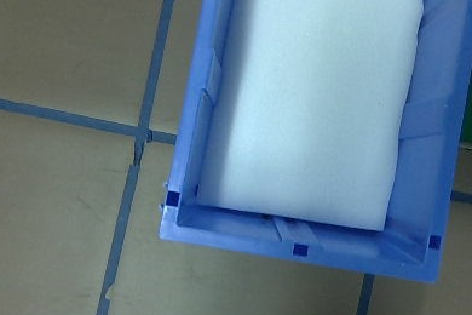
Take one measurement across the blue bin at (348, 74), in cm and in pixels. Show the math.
Physical size ≈ 19.6 cm
Endpoints: (195, 49), (466, 94)
Size in pixels = sqrt((466 - 195)^2 + (94 - 49)^2) = 275 px
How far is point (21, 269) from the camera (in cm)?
51.0
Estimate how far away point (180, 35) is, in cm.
52.6
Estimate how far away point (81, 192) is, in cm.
51.6
